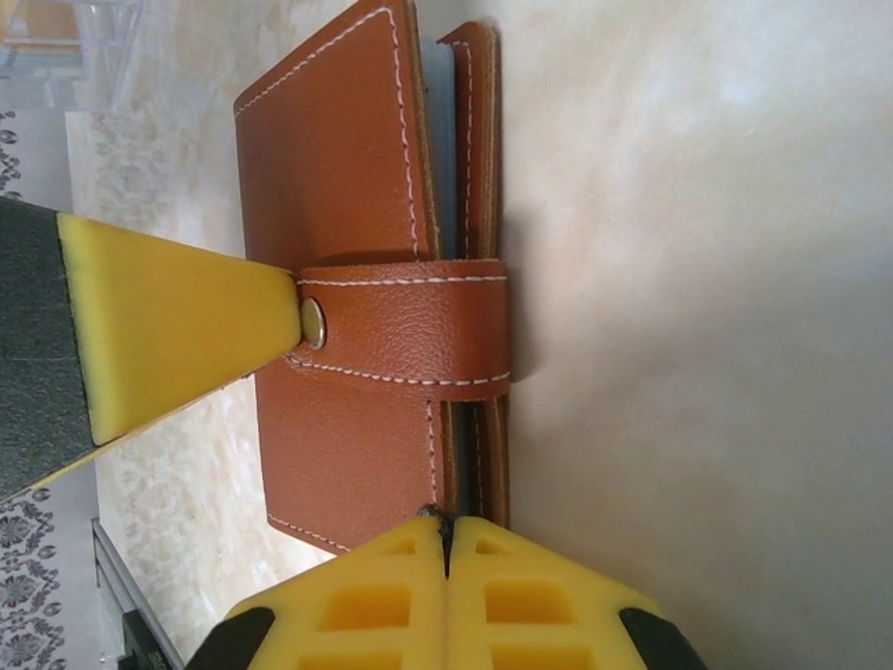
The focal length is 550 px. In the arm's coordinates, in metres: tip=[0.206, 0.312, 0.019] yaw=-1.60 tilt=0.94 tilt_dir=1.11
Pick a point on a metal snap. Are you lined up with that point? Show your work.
Metal snap: at (314, 321)
Going straight down, the gripper lands at: (498, 529)
Error right in the image ≈ -0.026 m
Error up in the image ≈ 0.038 m
Image right, in the arm's axes = (cos(yaw), sin(yaw)) = (cos(-1.60), sin(-1.60)) = (-0.029, -1.000)
Image up, in the arm's axes = (-sin(yaw), cos(yaw)) = (1.000, -0.029)
Move = error right · image right + error up · image up = -0.026 · (-0.029, -1.000) + 0.038 · (1.000, -0.029) = (0.039, 0.025) m
Target = tip + move = (0.206, 0.312) + (0.039, 0.025) = (0.245, 0.337) m
Distance to move = √(0.039² + 0.025²) = 0.046 m
Lined up (within 0.02 m)? 0.046 ≥ 0.02, so no
